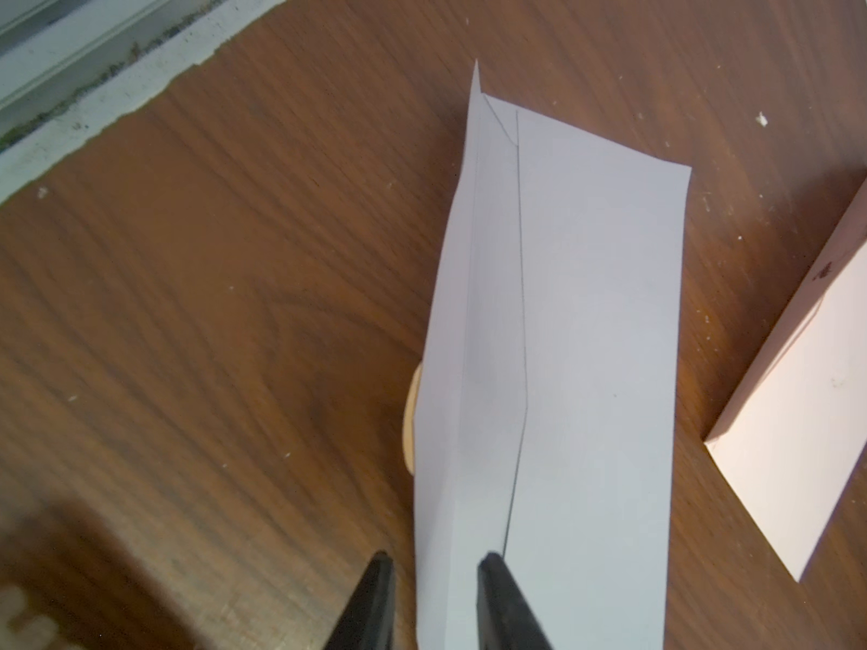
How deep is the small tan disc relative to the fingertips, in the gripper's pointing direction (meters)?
0.04 m

